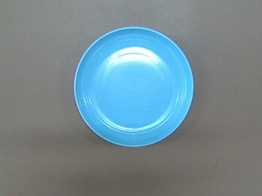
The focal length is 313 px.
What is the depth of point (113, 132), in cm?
53.8
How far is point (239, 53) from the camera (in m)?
0.53
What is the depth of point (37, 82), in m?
0.53
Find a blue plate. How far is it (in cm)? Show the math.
Pixel: (134, 87)
Opposite edges: (73, 87), (194, 87)
Apparent size = 194 - 73 = 121 px
True size ≈ 20.0 cm
Depth = focal length × true size / apparent size = 313 × 20.0 / 121 = 51.7 cm
